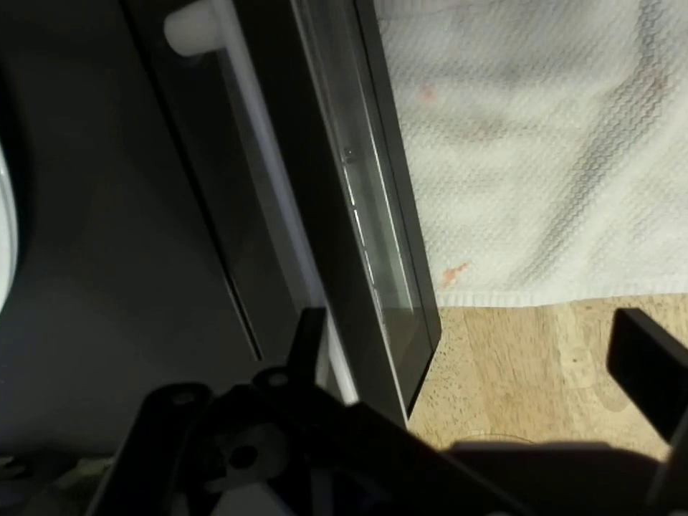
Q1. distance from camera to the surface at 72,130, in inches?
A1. 6.1 in from the camera.

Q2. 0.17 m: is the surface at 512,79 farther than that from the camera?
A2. yes

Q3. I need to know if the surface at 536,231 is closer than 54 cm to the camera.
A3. yes

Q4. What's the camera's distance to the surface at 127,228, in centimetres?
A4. Roughly 16.8 cm.

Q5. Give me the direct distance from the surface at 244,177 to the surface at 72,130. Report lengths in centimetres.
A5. Just about 5.0 cm.

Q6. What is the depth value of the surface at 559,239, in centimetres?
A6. About 33.5 cm from the camera.

